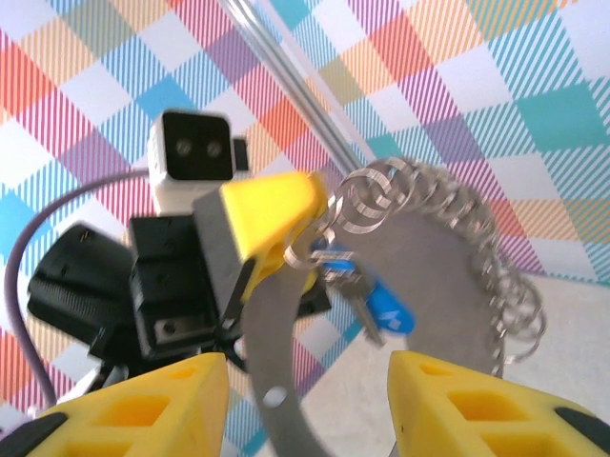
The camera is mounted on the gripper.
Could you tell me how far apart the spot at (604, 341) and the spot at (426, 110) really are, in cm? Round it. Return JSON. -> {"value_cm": 43}
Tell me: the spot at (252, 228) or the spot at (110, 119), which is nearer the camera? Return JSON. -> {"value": "spot at (252, 228)"}
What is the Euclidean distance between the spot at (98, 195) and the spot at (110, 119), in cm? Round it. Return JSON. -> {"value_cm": 14}
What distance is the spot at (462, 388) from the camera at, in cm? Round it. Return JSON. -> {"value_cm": 7}
